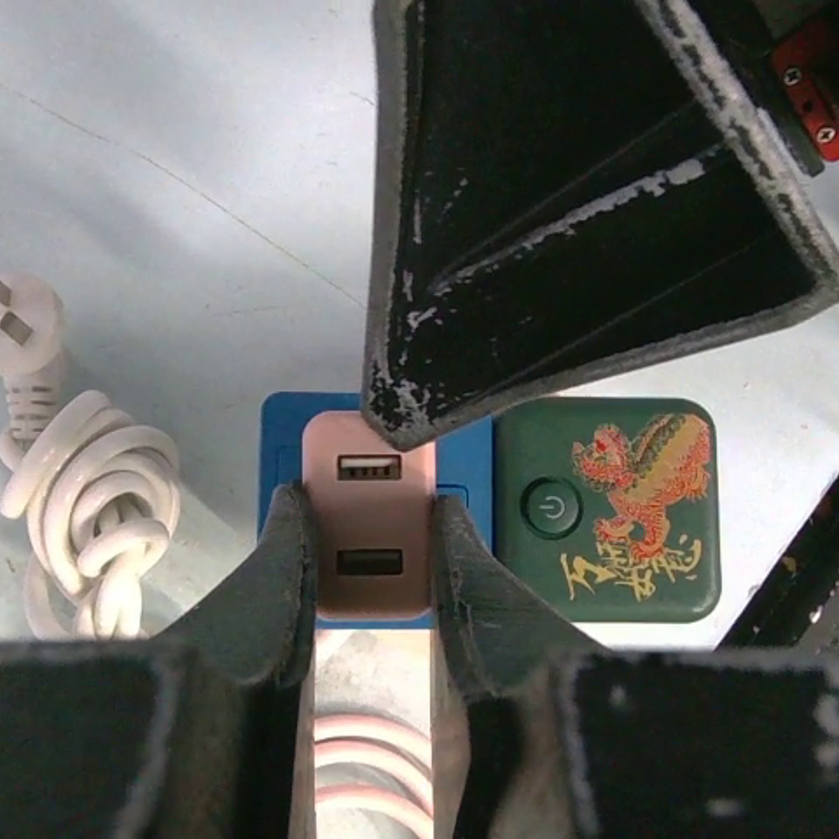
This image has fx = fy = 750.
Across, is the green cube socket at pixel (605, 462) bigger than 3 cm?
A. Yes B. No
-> A
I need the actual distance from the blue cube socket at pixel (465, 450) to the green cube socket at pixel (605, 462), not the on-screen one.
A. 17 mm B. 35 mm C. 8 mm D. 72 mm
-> B
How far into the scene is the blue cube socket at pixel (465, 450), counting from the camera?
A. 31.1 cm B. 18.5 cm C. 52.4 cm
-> B
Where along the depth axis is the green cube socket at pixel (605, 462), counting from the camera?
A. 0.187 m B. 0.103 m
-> A
